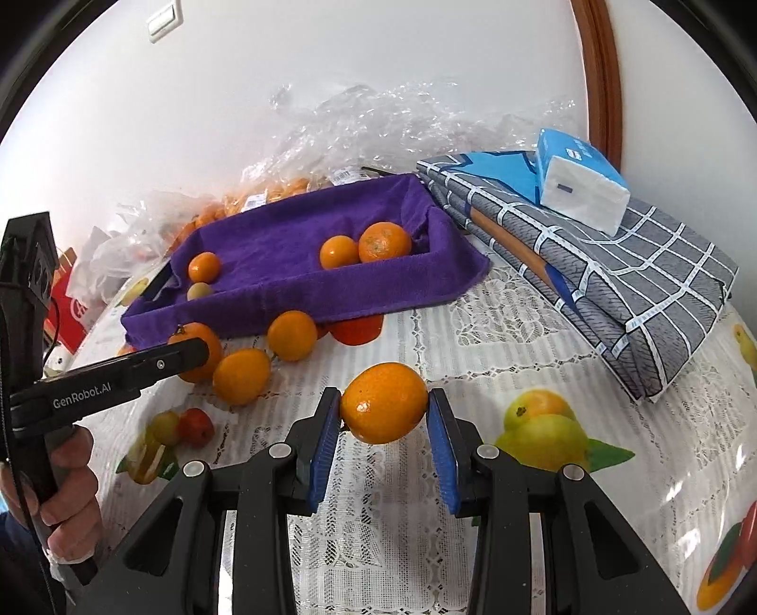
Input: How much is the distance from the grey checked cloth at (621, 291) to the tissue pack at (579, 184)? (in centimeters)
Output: 13.4 cm
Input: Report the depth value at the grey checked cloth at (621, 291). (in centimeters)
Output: 12.3 cm
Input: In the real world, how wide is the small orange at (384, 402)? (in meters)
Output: 0.034 m
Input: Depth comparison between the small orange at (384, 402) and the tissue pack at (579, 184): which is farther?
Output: the tissue pack
